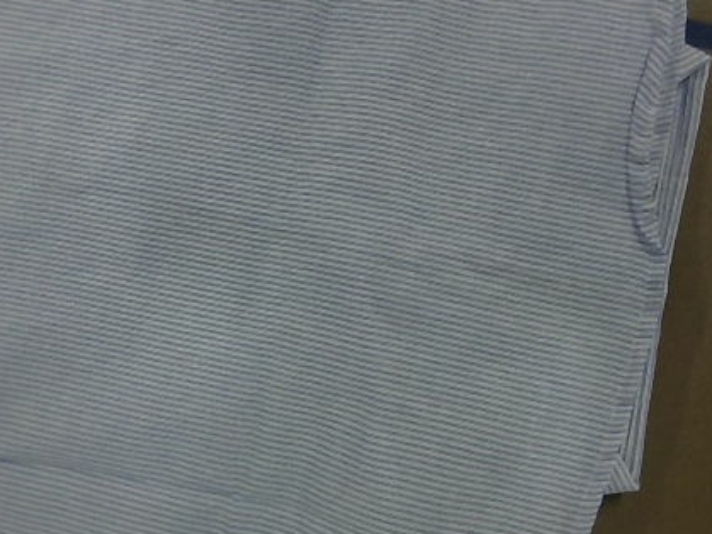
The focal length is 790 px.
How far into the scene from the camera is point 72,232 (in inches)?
12.57

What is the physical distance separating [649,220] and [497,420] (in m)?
0.094

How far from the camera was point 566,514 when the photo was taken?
11.45 inches

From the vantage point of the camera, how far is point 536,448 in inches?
11.46

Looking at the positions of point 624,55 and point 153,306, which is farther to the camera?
point 153,306

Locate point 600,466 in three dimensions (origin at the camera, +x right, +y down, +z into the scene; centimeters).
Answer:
(9.2, 7.5, 28.9)

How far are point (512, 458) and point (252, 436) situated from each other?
0.100m

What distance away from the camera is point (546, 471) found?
0.292m

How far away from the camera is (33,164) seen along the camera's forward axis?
325mm

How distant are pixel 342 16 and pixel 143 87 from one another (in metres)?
0.085

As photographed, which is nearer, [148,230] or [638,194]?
[638,194]

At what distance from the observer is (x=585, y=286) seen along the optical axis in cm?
29.5

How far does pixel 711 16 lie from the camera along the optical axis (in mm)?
296

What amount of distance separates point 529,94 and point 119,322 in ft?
0.598

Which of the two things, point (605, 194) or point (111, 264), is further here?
point (111, 264)

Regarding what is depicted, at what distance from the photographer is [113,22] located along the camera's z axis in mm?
326

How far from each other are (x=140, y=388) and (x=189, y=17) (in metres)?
0.149

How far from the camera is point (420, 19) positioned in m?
0.307

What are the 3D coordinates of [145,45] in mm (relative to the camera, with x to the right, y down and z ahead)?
(-85, -89, 323)

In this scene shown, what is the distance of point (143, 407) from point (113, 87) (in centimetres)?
12.9

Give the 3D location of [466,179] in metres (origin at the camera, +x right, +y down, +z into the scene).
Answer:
(0.043, -0.034, 0.302)
